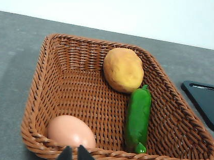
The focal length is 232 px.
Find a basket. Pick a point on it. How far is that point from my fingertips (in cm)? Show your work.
Where the fingertips would meet: pixel (76, 152), depth ≈ 12.3 cm
Basket: pixel (41, 91), depth ≈ 26.3 cm
Ahead = object depth - fingertip depth = 26.3 - 12.3 = 14.0 cm
Right of the fingertips ≈ -3.9 cm
Down from the fingertips ≈ -3.5 cm
Distance = sqrt(ahead^2 + right^2 + down^2) = sqrt(14.0^2 + (-3.9)^2 + (-3.5)^2) = 14.9 cm
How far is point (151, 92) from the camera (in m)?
0.357
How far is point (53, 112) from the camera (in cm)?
31.0
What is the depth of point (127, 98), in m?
0.382
